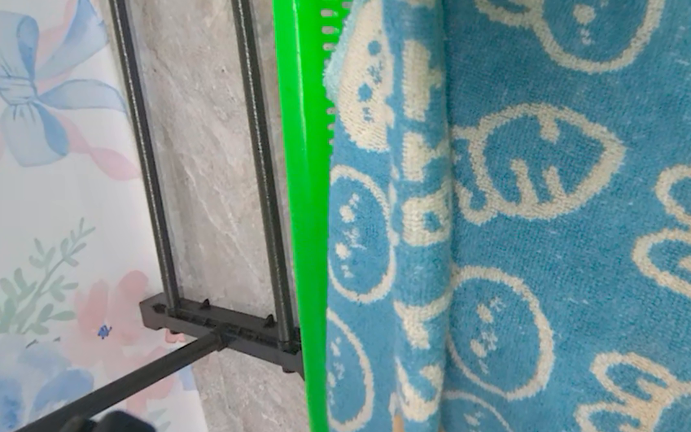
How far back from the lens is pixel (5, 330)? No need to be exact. approximately 59 cm
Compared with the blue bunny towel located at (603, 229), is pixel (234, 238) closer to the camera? no
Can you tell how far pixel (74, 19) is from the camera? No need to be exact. approximately 63 cm
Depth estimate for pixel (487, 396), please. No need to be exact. approximately 20 cm
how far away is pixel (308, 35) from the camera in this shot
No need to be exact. approximately 26 cm
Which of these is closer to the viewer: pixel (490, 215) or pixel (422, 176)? pixel (422, 176)
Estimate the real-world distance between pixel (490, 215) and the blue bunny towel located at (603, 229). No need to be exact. approximately 4 cm
